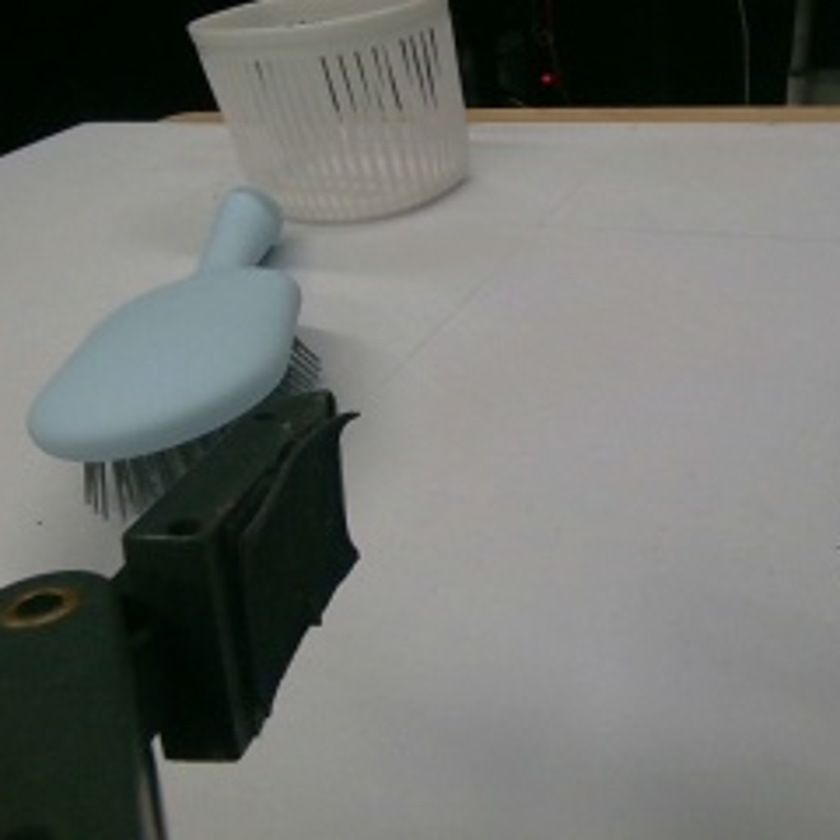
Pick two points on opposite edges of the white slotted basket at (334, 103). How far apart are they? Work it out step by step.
Actual size ≈ 11.7 cm
Edges: (226, 123), (458, 87)
Size in the image = sqrt((458 - 226)^2 + (123 - 87)^2) = 235 px
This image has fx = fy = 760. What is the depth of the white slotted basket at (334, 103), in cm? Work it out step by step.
Distance = focal length * actual size / size in the image = 760 * 11.7 / 235 = 37.8 cm
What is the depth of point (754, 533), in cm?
19.4
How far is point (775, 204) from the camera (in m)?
0.344
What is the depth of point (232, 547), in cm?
7.0
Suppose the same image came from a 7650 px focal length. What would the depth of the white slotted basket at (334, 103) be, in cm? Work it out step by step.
Distance = focal length * actual size / size in the image = 7650 * 11.7 / 235 = 380.9 cm
